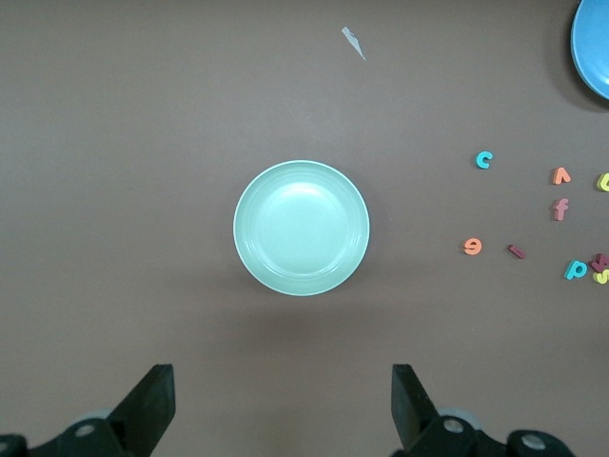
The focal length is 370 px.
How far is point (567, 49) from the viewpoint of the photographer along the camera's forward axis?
53.3 cm

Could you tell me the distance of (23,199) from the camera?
0.552 metres

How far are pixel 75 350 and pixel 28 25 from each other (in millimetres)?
487

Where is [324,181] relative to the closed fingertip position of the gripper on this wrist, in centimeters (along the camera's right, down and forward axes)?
(3.6, -13.7, 37.6)

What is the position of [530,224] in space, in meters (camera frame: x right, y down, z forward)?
(0.342, -0.013, 0.560)

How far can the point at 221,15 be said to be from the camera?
0.525 m

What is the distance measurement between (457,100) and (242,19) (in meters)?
0.334

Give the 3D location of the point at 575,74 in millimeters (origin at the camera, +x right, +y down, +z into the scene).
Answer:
(394, -232, 537)

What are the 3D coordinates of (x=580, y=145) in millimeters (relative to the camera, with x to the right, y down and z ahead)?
(410, -131, 548)

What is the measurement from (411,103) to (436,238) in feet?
0.672

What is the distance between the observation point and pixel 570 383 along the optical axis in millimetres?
589

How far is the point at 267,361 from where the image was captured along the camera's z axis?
581 millimetres

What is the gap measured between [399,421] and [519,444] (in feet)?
0.157

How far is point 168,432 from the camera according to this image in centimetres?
59.3

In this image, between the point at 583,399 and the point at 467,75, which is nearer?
the point at 467,75

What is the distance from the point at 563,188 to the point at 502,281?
16.6cm

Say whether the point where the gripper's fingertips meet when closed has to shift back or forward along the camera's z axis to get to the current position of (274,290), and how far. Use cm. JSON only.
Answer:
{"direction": "forward", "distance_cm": 40.5}

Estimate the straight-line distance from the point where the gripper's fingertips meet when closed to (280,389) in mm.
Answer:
463

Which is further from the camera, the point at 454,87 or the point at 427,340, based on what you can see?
the point at 427,340

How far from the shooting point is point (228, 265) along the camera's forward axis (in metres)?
0.564

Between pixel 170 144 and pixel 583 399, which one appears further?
pixel 583 399

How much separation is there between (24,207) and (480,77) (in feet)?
2.321

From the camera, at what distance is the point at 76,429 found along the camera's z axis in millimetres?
103

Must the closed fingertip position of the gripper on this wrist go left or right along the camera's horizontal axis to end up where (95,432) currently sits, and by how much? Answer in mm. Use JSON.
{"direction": "left", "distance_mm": 49}

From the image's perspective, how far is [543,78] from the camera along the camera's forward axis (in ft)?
1.762
